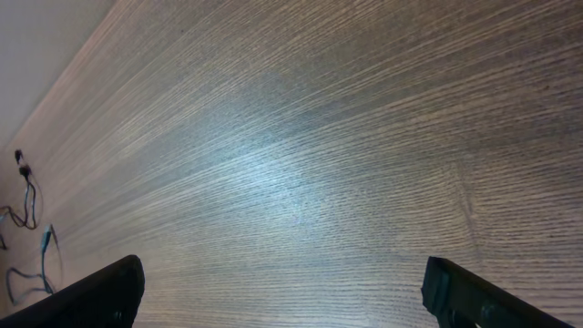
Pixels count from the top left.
By my estimate, the point at x=530, y=207 is 14.9 centimetres from the camera.
Between the point at x=55, y=302 and the point at x=285, y=132, the one that lies farther from the camera is the point at x=285, y=132.
The point at x=232, y=276 is at a depth of 27.7 centimetres.
Looking through the camera, the point at x=107, y=247 is about 42.0 centimetres away.
